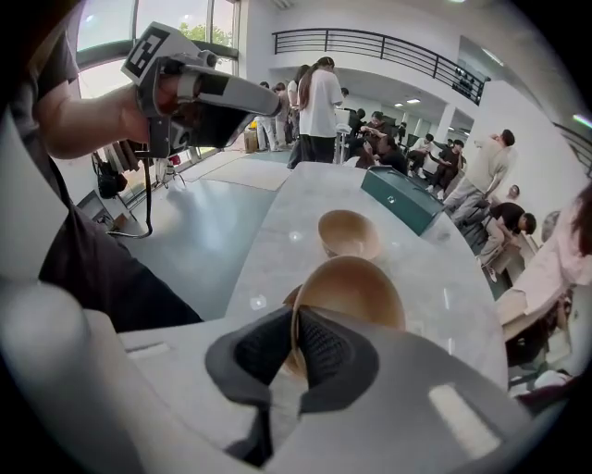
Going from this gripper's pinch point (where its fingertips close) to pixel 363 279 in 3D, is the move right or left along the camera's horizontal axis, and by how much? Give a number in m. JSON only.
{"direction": "right", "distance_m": 0.078}

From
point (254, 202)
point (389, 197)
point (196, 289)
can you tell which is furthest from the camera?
point (254, 202)

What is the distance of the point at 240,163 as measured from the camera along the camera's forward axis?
2501 millimetres

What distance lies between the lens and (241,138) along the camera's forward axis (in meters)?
2.744

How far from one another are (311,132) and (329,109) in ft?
1.122

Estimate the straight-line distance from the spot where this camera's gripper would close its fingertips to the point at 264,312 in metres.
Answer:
0.105

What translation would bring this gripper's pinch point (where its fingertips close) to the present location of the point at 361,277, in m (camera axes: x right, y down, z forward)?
(0.076, -0.009, 0.031)

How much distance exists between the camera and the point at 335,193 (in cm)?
41.4

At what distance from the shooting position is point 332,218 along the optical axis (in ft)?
0.856

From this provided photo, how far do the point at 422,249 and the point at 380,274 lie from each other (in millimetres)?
267

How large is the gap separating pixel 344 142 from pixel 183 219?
310.9 centimetres

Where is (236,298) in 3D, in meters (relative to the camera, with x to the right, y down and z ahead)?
(-0.092, 0.096, 0.193)

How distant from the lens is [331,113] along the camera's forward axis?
1.252 meters

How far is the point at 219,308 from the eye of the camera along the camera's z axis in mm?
825

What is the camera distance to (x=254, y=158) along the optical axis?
2.684 m

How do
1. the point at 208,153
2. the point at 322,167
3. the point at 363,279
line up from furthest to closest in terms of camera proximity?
the point at 208,153, the point at 322,167, the point at 363,279

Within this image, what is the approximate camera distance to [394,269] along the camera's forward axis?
0.241 metres

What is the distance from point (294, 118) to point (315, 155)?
0.916 metres

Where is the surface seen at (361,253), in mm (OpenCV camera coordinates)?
(120, 32, 245)

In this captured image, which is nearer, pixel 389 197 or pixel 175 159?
pixel 389 197

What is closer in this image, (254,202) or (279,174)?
(254,202)

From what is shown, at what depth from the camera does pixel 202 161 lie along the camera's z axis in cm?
266.1

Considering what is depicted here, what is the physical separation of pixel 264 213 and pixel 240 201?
0.409 m

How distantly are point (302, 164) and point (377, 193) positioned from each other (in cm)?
34.1

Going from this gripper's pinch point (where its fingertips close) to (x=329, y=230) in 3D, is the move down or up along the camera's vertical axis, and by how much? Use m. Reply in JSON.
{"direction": "up", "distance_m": 0.065}

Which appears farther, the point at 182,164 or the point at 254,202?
the point at 182,164

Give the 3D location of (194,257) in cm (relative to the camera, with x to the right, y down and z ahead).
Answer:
(-90.0, 19.2, 106.4)
